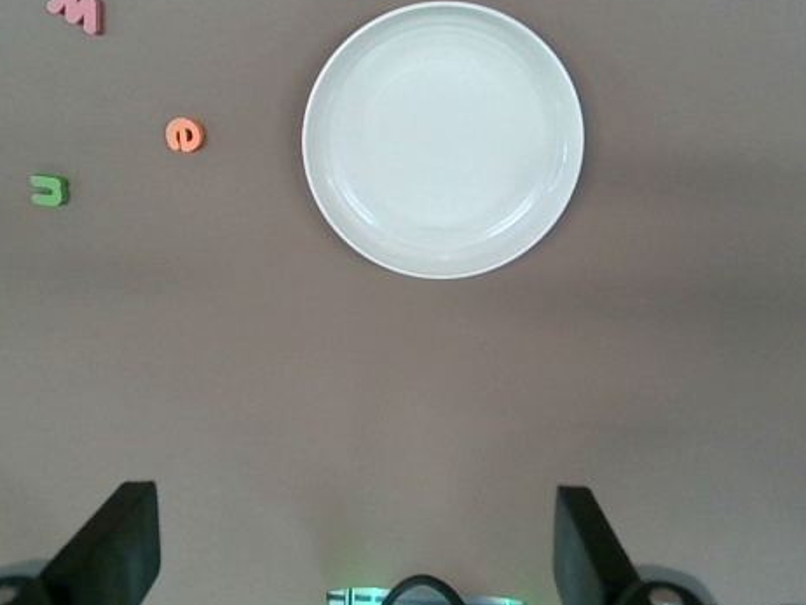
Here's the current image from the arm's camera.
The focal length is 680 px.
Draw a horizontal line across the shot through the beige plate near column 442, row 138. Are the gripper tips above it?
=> nope
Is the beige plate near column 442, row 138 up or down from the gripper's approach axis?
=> up
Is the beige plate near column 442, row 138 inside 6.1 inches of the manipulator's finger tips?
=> nope
